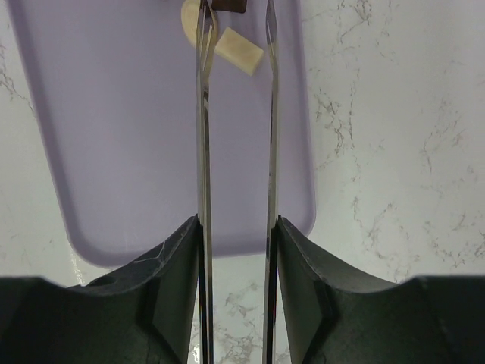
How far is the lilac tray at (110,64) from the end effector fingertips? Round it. 0.18 metres.
